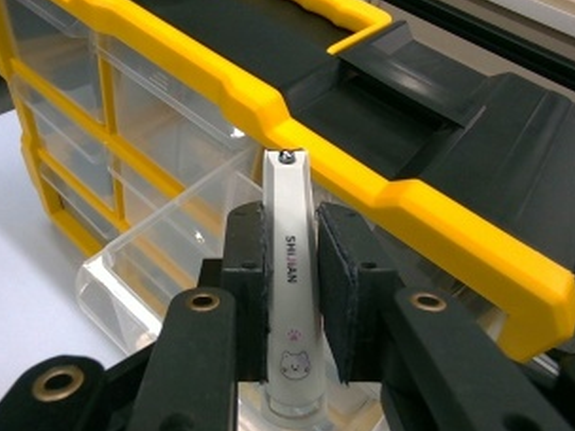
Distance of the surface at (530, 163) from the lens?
0.184 m
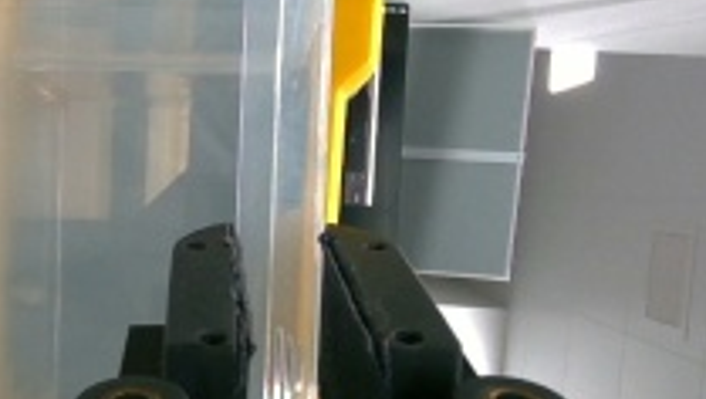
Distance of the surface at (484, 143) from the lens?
2.030 m
